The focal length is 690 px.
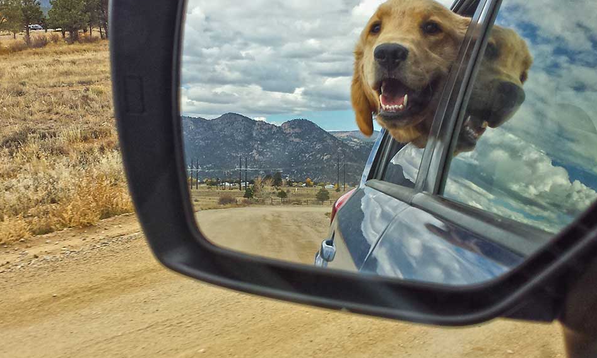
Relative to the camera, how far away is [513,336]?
383 centimetres

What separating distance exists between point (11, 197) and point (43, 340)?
4888mm

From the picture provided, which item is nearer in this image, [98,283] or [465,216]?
[465,216]

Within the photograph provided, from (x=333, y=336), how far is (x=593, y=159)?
3228 mm

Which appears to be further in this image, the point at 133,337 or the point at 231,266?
the point at 133,337

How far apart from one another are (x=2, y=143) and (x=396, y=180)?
14559mm

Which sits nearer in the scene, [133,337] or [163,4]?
[163,4]

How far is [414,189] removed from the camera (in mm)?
2164

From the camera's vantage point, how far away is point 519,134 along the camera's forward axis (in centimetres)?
150

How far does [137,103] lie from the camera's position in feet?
5.50

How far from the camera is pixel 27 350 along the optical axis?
440 cm

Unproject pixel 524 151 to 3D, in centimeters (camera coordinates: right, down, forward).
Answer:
(49, -6, 148)

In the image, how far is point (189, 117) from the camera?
1.86 metres

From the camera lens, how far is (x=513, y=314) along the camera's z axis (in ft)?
3.97

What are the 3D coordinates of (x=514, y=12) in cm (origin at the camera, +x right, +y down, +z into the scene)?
(53, -41, 167)

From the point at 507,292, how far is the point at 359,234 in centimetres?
94

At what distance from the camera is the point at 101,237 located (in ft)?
24.7

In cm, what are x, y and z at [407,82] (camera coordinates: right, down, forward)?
(26, -23, 166)

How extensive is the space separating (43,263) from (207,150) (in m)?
5.23

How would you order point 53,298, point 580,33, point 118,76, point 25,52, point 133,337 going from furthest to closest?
point 25,52 > point 53,298 > point 133,337 > point 118,76 > point 580,33

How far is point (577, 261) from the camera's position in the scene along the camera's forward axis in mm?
1125

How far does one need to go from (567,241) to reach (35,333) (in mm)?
4332

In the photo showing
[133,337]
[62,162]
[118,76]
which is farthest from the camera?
[62,162]
